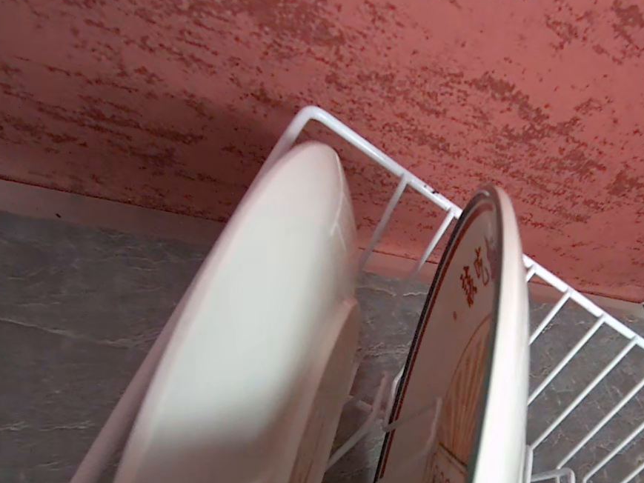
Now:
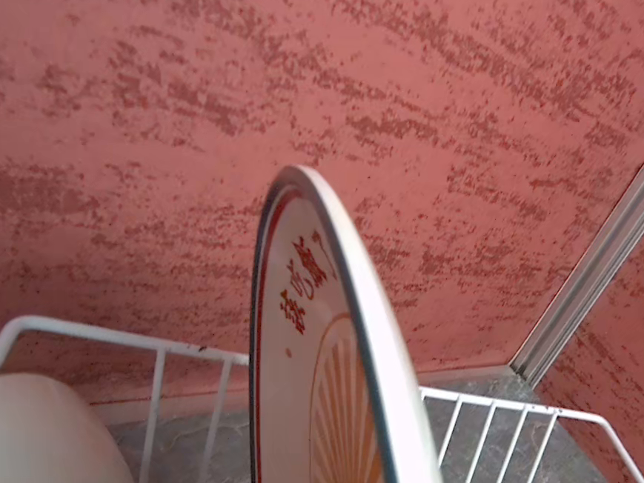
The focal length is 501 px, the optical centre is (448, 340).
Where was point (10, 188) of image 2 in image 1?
[274, 5]
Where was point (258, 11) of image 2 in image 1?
out of view
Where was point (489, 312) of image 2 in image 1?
out of view
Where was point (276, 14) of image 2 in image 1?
out of view
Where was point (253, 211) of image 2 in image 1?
[479, 85]
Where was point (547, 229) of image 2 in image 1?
out of view
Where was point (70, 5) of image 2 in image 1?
out of view
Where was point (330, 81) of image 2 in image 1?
out of view
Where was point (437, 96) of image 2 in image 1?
out of view
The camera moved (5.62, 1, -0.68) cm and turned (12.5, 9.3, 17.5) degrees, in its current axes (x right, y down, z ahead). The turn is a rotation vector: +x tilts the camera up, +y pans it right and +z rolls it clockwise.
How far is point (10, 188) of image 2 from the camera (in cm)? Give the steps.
Match in image 1: (274, 5)
Lens distortion: small, but non-square pixels can throw off triangulation
Depth ≈ 22.0 cm
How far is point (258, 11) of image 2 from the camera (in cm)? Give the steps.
Match in image 1: out of view, so can't triangulate
Depth ≈ 23.0 cm
